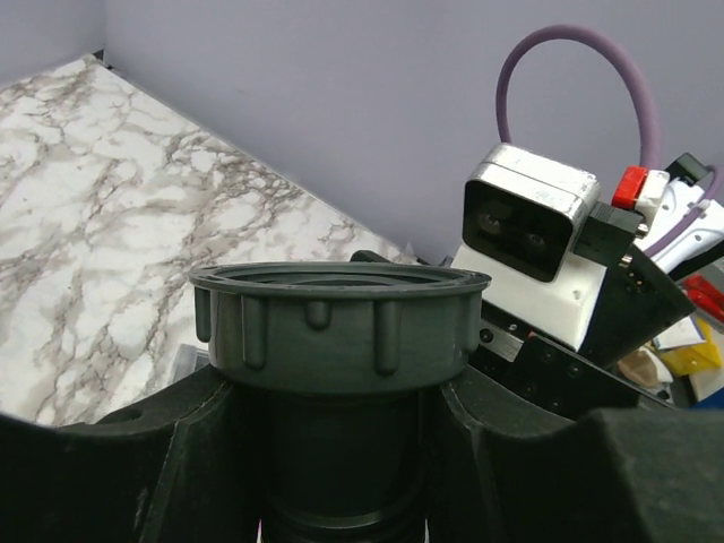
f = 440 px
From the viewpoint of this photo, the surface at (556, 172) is 6.1 inches away.
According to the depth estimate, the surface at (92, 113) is 27.1 inches from the camera.
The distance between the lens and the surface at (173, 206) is 25.7 inches.
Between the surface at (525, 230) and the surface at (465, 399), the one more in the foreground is the surface at (465, 399).
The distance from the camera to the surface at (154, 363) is 20.0 inches.
